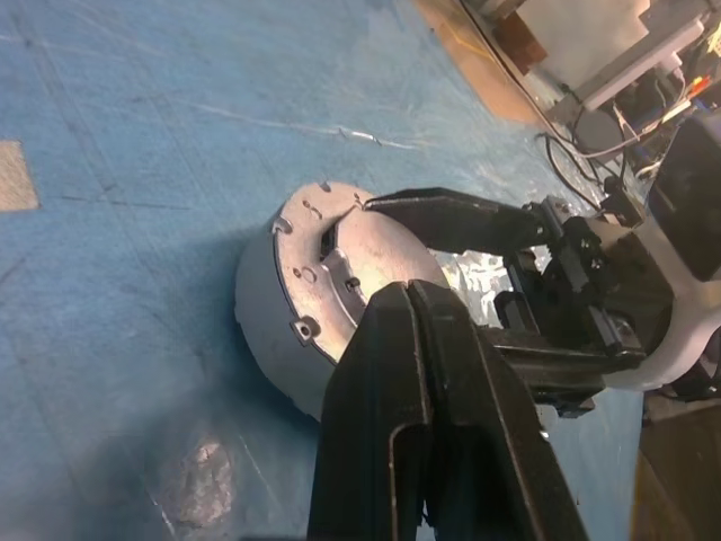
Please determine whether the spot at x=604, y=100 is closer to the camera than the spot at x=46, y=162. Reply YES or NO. NO
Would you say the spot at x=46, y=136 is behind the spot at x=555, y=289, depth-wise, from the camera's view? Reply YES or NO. NO
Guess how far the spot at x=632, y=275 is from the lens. 0.151 m
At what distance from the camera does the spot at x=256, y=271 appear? 0.137 m
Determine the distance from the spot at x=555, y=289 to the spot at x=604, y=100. 0.884 m
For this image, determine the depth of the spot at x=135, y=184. 0.150 m
